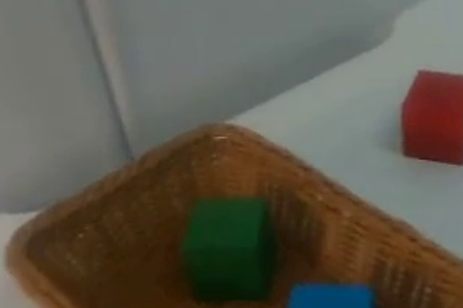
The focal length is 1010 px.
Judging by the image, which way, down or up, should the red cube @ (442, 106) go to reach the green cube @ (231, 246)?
down
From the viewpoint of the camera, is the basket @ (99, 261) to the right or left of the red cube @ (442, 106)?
left
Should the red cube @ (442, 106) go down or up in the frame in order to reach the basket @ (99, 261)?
down
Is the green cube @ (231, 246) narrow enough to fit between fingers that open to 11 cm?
yes
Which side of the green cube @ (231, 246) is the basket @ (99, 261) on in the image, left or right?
left
